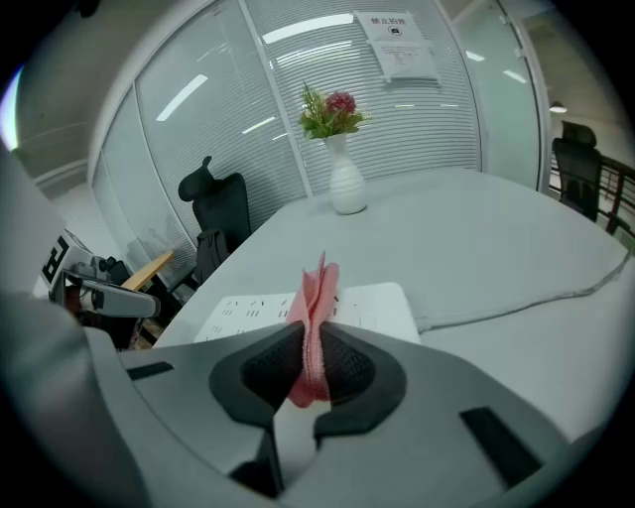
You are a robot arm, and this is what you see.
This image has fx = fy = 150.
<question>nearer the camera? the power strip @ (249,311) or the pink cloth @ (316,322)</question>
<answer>the pink cloth</answer>
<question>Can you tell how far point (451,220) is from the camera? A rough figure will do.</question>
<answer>222 millimetres</answer>
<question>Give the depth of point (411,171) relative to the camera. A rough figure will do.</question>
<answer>651 millimetres</answer>
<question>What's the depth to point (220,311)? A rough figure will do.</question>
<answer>169 millimetres</answer>
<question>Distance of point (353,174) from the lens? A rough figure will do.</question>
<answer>343 millimetres</answer>
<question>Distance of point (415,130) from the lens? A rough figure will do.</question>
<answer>547 millimetres</answer>
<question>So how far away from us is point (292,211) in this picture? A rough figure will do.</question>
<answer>627 millimetres</answer>
